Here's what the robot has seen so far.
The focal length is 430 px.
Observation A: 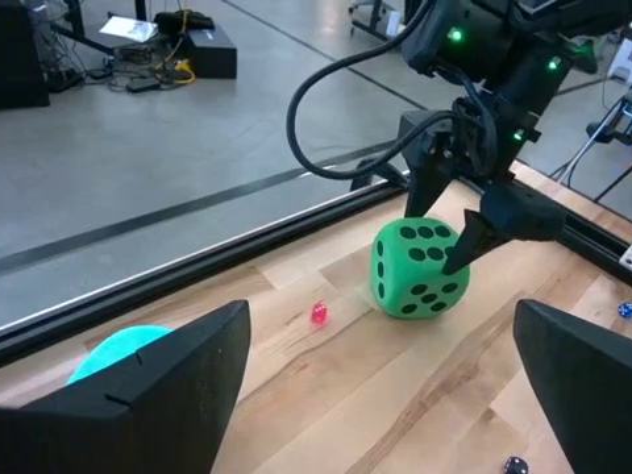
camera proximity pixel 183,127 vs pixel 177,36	Pixel 183,127
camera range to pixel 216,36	3.1 m
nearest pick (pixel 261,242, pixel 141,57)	Pixel 261,242
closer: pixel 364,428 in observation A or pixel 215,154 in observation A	Pixel 364,428 in observation A
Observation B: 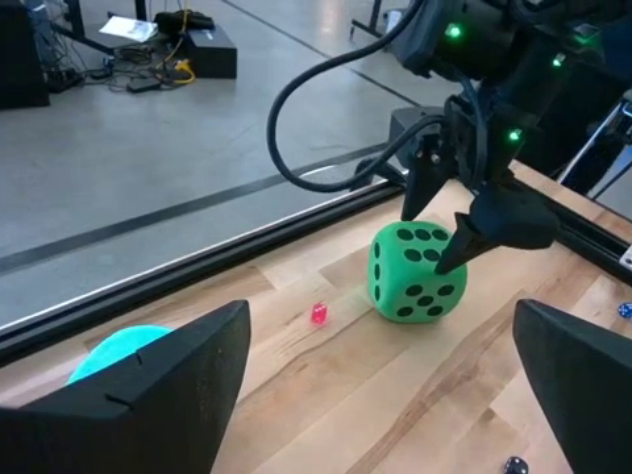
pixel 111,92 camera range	2.6 m
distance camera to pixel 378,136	2.7 m
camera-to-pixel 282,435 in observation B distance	0.3 m
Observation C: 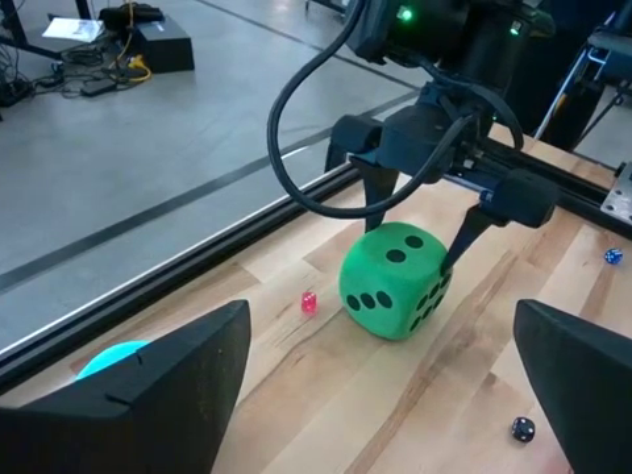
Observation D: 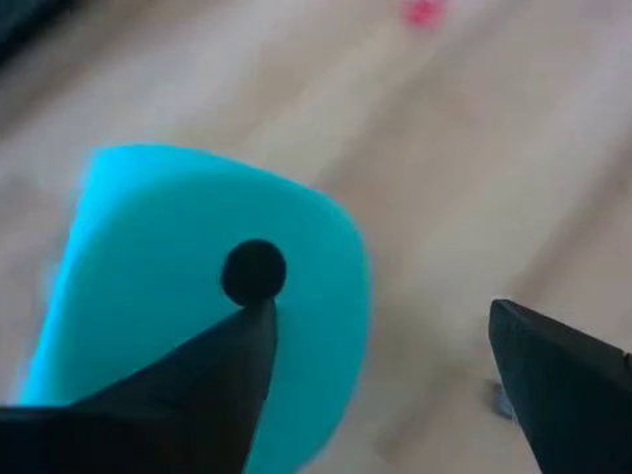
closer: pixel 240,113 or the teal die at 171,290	The teal die at 171,290
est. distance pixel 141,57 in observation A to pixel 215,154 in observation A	1.3 m
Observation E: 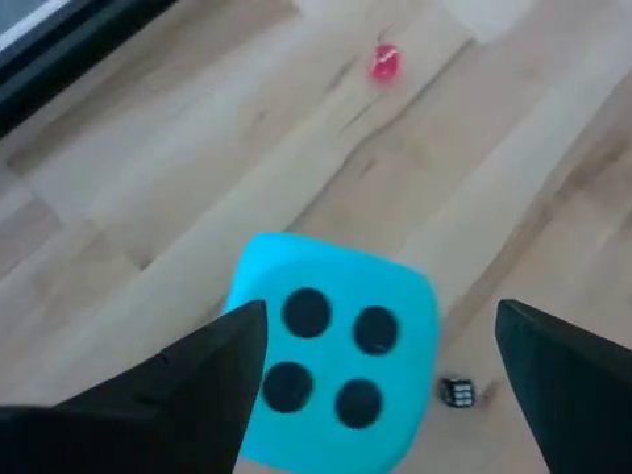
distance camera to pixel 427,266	0.2 m
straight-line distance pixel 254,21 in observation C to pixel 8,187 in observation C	2.9 m
